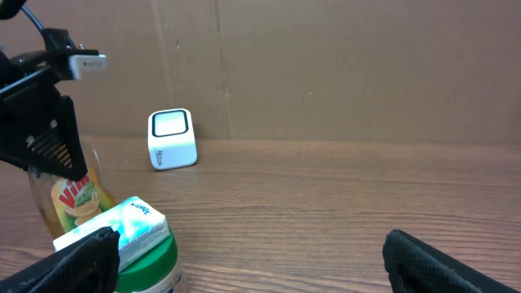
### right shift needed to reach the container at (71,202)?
No

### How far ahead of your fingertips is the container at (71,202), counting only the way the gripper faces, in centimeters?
About 13.3 cm

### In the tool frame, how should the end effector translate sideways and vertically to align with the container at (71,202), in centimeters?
Left: 18.0 cm, then down: 8.3 cm

